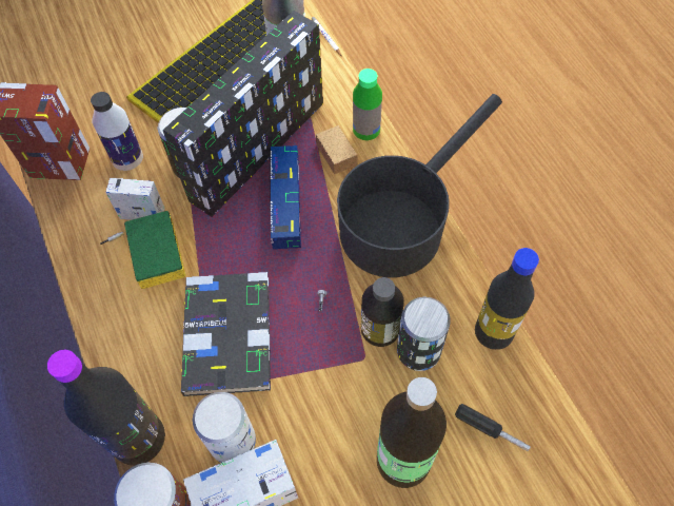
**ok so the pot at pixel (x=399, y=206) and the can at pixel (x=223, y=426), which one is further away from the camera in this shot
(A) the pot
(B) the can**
A

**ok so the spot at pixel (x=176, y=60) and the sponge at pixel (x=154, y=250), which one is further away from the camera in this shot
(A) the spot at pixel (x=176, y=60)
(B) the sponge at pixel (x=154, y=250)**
A

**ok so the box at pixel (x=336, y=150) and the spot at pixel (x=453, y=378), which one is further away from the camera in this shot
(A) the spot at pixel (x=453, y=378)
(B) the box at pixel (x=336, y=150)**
B

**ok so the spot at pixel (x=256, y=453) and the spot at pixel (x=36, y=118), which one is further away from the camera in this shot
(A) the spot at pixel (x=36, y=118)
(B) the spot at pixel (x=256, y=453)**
A

